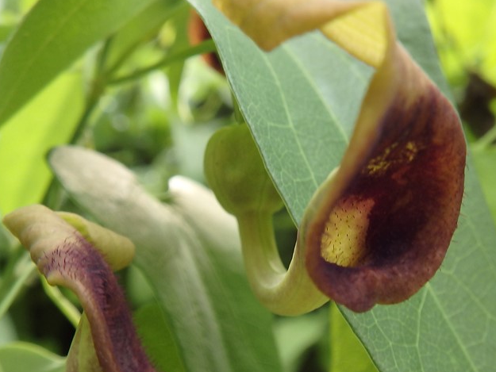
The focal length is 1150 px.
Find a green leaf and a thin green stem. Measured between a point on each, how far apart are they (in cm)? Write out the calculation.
Green leaf: at (111, 0), depth ≈ 12.2 cm
Thin green stem: at (165, 62), depth ≈ 13.2 cm
Offset in the image plane ≈ 0.7 cm
Depth offset = 13.2 − 12.2 = 1.0 cm
Distance = √(offset in the image plane² + depth offset²) = √(0.7² + 1.0²) = 1.2 cm
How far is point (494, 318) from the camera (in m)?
0.113
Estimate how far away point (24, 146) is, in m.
0.165
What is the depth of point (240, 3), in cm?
8.4
